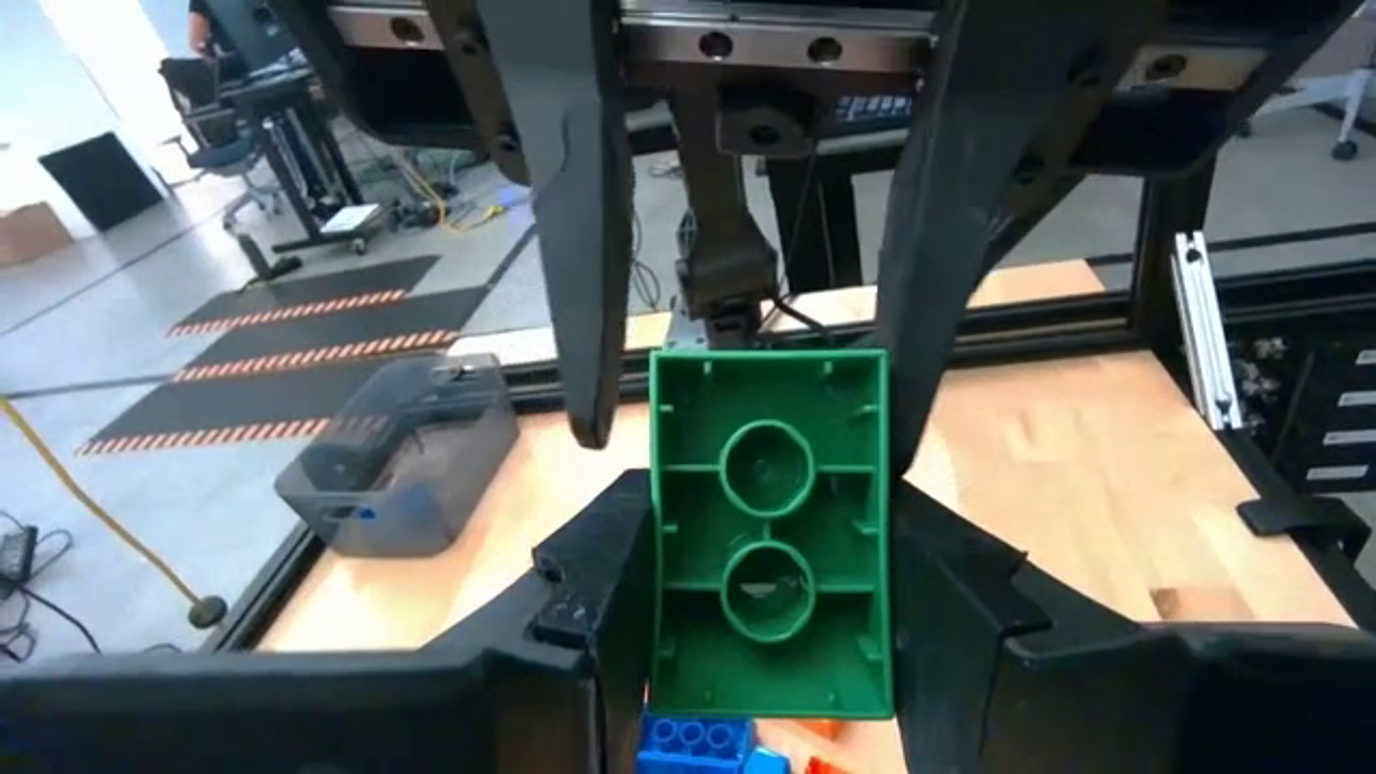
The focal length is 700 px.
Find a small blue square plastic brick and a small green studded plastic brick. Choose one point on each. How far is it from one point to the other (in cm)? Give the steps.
Small blue square plastic brick: at (684, 740), depth ≈ 37.7 cm
Small green studded plastic brick: at (770, 418), depth ≈ 9.7 cm
Difference in the image plane ≈ 18.6 cm
Depth difference = 37.7 - 9.7 = 28.0 cm
Total distance = sqrt(difference in the image plane^2 + depth difference^2) = sqrt(18.6^2 + 28.0^2) = 33.6 cm
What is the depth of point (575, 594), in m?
0.068
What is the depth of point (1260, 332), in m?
0.570
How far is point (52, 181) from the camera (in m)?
4.831
